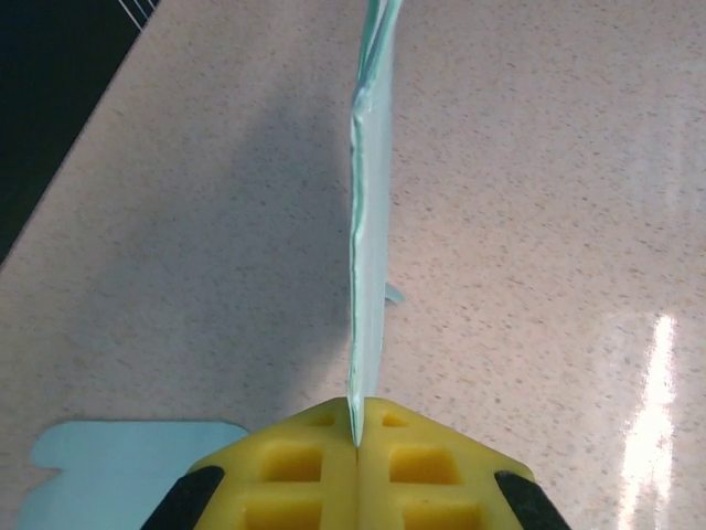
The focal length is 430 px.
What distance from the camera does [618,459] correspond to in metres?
0.326

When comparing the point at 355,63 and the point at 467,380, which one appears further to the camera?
the point at 355,63

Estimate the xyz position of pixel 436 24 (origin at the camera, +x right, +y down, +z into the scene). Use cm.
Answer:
(9.5, -27.3, 48.6)

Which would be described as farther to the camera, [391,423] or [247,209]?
[247,209]

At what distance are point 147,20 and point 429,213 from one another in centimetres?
44.7

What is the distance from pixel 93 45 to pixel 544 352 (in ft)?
1.878

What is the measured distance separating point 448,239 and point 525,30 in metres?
0.263

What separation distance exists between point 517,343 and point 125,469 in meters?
0.353

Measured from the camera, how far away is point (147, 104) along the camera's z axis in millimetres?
499

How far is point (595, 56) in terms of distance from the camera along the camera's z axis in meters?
0.446

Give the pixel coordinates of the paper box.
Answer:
[370,222]

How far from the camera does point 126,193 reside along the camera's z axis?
461mm

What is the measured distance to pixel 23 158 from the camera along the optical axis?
44.3cm

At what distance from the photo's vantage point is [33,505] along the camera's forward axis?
0.365 m

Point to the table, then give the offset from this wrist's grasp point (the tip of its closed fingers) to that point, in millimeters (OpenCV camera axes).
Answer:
[530,222], offset (163, -73, 303)

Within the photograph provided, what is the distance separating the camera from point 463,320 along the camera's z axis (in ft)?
1.231

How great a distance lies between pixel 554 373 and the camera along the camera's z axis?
352 mm

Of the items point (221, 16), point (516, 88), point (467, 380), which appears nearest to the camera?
point (467, 380)

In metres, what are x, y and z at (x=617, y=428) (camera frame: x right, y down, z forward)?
(0.207, 0.129, 0.333)
